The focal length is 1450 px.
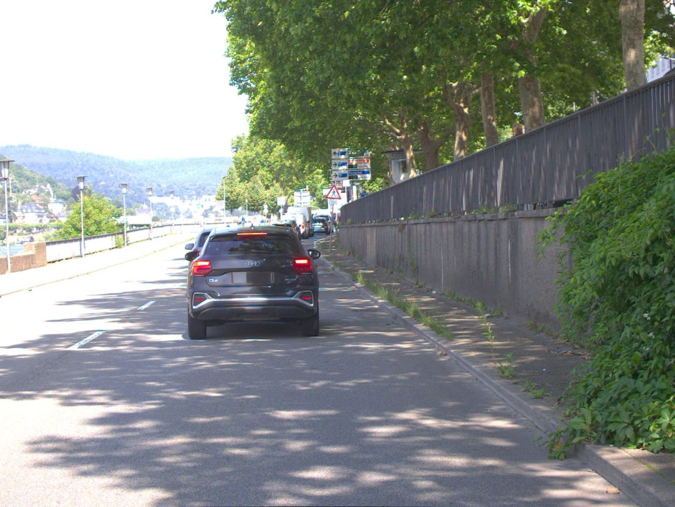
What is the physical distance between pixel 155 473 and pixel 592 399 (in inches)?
129

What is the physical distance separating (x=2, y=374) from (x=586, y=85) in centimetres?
4041

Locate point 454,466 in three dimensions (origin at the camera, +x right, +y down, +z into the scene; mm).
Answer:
(746, 1342, 9221)

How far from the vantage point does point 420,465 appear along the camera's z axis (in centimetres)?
922

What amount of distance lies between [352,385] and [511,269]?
6990 mm

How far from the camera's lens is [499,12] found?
3431cm

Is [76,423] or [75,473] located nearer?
[75,473]

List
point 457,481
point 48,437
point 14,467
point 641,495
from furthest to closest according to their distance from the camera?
1. point 48,437
2. point 14,467
3. point 457,481
4. point 641,495

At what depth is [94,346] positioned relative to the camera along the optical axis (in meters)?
18.9

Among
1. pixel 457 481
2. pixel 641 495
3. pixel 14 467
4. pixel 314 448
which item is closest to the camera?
pixel 641 495

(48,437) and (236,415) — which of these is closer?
(48,437)

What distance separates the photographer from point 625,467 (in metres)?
8.39

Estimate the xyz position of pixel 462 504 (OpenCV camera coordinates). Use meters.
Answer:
(0.68, 1.36, 7.94)

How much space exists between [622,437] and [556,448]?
0.90 meters

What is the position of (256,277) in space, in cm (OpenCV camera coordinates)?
(-105, 31, 1873)

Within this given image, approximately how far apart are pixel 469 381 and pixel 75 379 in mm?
4060

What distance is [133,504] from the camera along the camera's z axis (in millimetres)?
8110

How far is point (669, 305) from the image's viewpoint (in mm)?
9444

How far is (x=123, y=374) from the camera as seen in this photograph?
15.3 metres

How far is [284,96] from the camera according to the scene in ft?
235

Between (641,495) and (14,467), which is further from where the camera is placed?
(14,467)

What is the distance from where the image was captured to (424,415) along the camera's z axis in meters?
11.6

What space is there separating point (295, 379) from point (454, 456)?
4969mm
